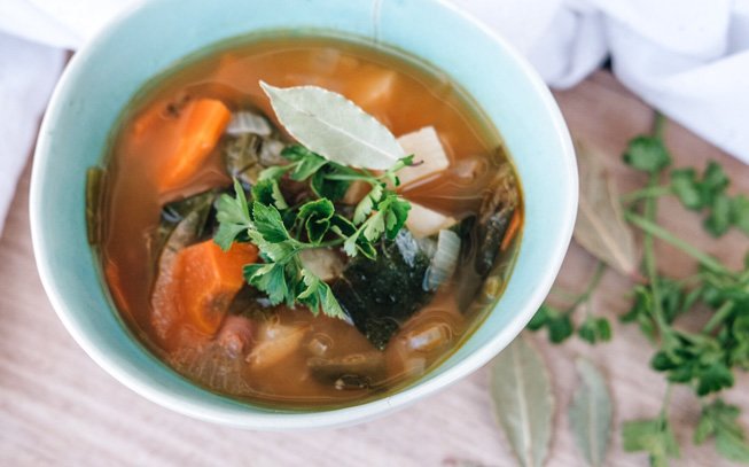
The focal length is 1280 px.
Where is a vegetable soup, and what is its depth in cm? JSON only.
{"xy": [304, 220], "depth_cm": 32.5}
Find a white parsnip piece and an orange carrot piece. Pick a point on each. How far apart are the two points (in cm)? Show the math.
White parsnip piece: at (422, 154), depth: about 35.0 cm
Orange carrot piece: at (210, 281), depth: about 33.3 cm
Offset in the image plane: about 6.5 cm
Depth offset = 35.0 - 33.3 = 1.7 cm
Distance = sqrt(offset in the image plane^2 + depth offset^2) = sqrt(6.5^2 + 1.7^2) = 6.7 cm
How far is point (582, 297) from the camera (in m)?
0.382
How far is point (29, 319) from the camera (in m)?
0.375
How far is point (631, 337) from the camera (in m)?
0.386
